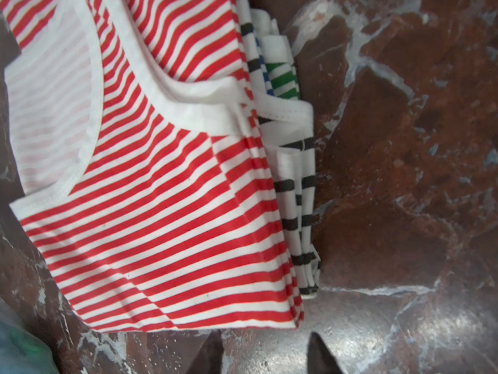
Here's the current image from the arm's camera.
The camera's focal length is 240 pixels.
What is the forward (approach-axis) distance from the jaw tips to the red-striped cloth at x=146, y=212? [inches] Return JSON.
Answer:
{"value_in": 3.0}
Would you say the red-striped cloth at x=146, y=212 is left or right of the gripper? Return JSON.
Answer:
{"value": "left"}
